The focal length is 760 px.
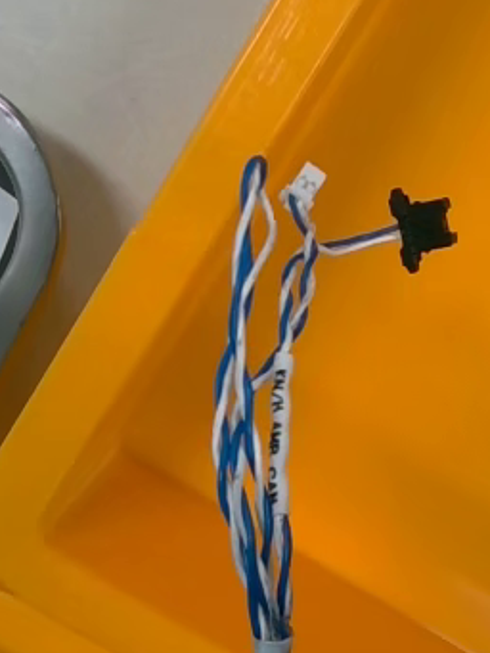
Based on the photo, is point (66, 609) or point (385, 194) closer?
point (66, 609)

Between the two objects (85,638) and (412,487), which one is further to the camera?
(412,487)

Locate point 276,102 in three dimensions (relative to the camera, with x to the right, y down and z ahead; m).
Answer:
(0.007, -0.047, 0.161)

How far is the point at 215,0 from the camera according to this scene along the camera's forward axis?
22.1 centimetres

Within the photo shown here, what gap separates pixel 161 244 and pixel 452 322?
0.346 feet

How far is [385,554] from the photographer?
0.815ft

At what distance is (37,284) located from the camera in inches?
8.15

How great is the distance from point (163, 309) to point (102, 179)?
80mm

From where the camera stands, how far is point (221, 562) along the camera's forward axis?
0.223 meters

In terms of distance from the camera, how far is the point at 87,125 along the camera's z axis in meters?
0.231

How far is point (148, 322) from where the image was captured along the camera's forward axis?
172 millimetres

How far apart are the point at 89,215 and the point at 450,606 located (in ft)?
0.574

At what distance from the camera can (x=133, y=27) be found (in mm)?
225

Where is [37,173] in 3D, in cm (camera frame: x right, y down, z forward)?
(-5.4, -4.0, 20.1)

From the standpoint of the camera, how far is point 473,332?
23.2 cm

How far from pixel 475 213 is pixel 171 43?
0.340 ft

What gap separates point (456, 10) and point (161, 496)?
169 mm

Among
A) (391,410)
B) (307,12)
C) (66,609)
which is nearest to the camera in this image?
(307,12)

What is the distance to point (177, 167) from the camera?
6.49 inches

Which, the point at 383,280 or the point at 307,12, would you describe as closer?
the point at 307,12

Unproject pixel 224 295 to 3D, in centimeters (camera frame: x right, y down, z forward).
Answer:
(-0.6, -0.9, 23.6)

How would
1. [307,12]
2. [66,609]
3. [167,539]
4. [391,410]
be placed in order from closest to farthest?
[307,12] → [66,609] → [167,539] → [391,410]

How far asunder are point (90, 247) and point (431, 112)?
0.365 ft
